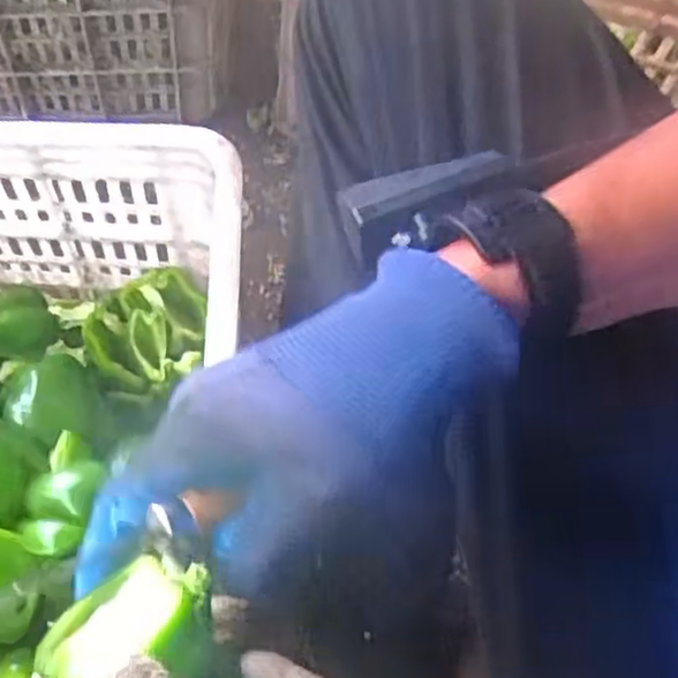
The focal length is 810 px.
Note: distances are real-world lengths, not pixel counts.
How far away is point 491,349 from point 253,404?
0.08m

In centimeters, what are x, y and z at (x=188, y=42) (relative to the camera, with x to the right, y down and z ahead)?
(-13.6, -27.1, 71.0)

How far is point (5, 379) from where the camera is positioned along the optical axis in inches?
23.54

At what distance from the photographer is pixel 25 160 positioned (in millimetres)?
485

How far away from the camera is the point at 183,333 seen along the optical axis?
617 millimetres

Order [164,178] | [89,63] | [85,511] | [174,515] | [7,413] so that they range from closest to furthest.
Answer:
[174,515], [85,511], [164,178], [7,413], [89,63]

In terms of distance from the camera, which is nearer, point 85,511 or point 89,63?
point 85,511

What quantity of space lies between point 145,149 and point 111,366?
18.7cm

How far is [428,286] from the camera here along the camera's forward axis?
29.3cm

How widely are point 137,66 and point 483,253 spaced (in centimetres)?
52.8

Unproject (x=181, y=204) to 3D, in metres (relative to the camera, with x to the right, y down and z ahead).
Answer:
(-0.105, -0.090, 0.528)

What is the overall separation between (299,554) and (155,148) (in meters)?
0.29

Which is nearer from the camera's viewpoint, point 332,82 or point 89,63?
point 332,82

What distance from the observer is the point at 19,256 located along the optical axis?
1.947ft

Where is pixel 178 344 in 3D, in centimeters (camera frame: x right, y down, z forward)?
(-12.6, 0.4, 62.3)

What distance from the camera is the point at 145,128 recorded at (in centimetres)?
47.7

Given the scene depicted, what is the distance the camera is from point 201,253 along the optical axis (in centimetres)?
58.8

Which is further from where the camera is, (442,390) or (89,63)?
(89,63)

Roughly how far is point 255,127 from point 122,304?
0.31 m

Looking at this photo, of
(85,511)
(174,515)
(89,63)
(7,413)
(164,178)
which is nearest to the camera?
(174,515)

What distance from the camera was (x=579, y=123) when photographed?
0.46 metres

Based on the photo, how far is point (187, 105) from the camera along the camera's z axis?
789 millimetres

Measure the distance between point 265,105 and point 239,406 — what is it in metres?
0.59
